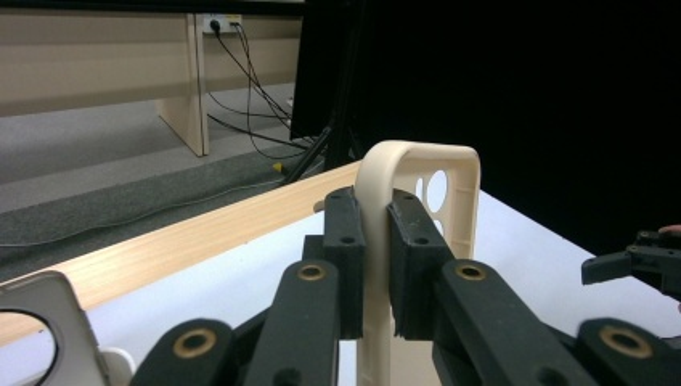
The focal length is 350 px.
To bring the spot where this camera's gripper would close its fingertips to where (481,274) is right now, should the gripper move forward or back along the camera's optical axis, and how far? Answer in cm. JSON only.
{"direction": "back", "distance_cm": 4.3}

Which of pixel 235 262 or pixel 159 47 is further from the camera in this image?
pixel 159 47

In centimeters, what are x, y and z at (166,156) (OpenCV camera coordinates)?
(-85.6, -17.9, 170.7)

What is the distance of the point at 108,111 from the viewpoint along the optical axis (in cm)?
197.7

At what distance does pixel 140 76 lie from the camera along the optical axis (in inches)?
54.26

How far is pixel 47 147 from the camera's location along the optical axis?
1640 millimetres

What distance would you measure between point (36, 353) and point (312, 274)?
347mm

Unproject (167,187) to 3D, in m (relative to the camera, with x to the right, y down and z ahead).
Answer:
(-0.753, -0.026, 1.517)

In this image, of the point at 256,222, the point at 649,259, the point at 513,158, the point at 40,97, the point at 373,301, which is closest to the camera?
the point at 373,301

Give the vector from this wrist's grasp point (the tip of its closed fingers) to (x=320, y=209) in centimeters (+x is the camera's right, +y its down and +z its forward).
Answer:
(-3.9, 1.7, 40.9)

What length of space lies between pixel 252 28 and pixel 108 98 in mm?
657

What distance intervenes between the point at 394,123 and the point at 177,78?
0.931 metres

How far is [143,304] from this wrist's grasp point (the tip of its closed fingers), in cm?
31.4

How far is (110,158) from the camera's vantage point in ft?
5.348

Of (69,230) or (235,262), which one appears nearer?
(235,262)

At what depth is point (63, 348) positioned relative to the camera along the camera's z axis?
0.609ft

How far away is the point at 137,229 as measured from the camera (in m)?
1.308

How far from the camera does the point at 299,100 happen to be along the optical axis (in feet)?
5.022

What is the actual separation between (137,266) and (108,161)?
1.499m

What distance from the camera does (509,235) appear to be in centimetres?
50.9

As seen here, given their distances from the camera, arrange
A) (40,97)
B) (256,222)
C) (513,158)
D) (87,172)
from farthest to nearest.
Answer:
(87,172) → (40,97) → (513,158) → (256,222)

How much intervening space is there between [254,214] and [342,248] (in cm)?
43.6

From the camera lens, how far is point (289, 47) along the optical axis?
5.547 feet

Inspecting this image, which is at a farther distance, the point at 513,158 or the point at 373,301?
the point at 513,158

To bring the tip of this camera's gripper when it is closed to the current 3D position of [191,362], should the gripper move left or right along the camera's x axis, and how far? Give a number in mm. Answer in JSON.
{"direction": "left", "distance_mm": 31}

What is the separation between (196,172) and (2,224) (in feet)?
2.275

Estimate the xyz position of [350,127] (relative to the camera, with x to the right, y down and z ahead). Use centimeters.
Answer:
(4.7, -28.8, 153.8)
